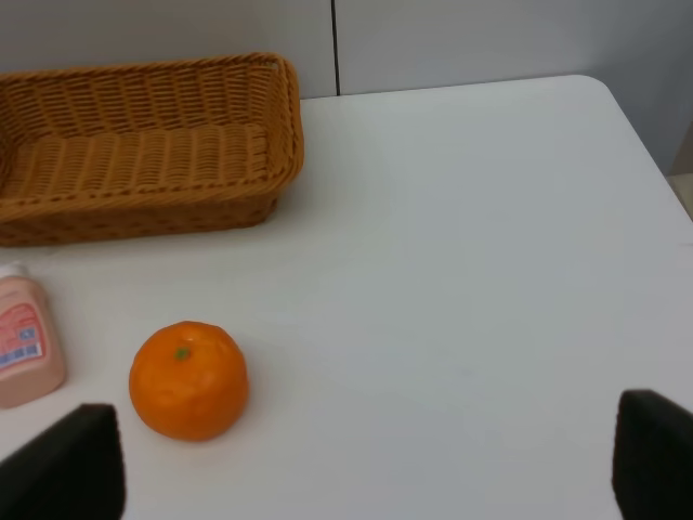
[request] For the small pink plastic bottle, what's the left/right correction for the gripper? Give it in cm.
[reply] left 20.4
